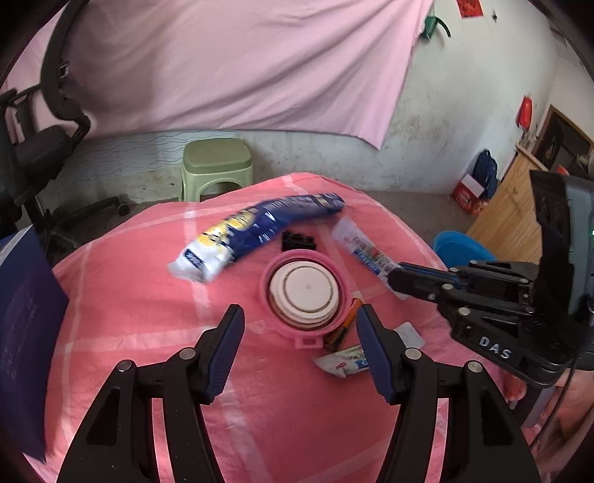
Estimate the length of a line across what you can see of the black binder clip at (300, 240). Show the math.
Actual size ≈ 2.4 cm
Edges: (281, 241), (314, 240)
Size in the image = √((314 − 281)² + (241 − 240)²) = 33 px
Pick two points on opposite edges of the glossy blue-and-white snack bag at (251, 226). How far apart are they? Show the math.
Actual size ≈ 2.8 cm
Edges: (242, 209), (262, 246)
Size in the image = √((262 − 242)² + (246 − 209)²) = 42 px
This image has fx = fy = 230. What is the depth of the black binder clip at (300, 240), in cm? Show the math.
Distance from the camera = focal length × actual size ÷ size in the image = 230 × 2.4 ÷ 33 = 16.7 cm
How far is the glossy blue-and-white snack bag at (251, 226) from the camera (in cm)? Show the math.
Distance from the camera = focal length × actual size ÷ size in the image = 230 × 2.8 ÷ 42 = 15.3 cm
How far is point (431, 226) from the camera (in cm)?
124.7
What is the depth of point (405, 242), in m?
0.20
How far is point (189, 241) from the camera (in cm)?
14.4
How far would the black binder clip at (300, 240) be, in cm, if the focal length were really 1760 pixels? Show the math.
Distance from the camera = focal length × actual size ÷ size in the image = 1760 × 2.4 ÷ 33 = 128.0 cm
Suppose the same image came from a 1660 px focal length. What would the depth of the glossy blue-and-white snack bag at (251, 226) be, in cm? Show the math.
Distance from the camera = focal length × actual size ÷ size in the image = 1660 × 2.8 ÷ 42 = 110.7 cm
